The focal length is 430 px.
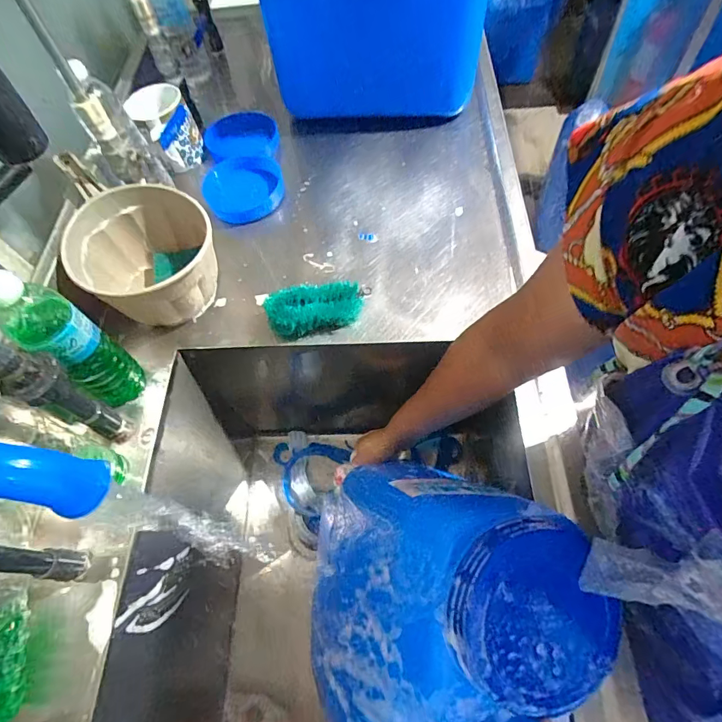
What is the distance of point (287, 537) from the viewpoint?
79.4cm

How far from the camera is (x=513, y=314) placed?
0.395 meters

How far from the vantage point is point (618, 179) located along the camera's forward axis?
0.736 ft

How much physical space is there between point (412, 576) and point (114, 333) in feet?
1.658

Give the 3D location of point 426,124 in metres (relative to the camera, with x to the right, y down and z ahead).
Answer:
(0.112, -0.405, 0.744)

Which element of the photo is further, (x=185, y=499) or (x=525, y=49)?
(x=525, y=49)

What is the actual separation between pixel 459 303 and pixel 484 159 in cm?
28.4

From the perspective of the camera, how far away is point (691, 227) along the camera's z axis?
194 millimetres

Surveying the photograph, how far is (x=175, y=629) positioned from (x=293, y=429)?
39.0 cm

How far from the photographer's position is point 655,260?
0.214 metres

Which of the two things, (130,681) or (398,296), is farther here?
(130,681)

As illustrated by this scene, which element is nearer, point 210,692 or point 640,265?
point 640,265

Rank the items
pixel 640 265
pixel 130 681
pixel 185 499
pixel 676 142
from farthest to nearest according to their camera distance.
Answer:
pixel 185 499 → pixel 130 681 → pixel 640 265 → pixel 676 142

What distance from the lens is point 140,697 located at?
25.50 inches

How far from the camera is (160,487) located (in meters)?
0.788

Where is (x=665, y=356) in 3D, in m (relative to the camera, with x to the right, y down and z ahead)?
(0.161, -0.002, 0.229)

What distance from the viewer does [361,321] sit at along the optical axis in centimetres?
57.1

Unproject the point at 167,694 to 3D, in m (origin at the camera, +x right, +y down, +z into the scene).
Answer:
(-0.298, 0.514, 0.663)

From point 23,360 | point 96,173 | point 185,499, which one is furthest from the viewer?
point 185,499

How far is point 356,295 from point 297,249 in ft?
0.466

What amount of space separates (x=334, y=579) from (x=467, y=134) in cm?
70.2

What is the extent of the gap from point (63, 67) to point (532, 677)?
2.273ft

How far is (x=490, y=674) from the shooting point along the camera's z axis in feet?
0.901
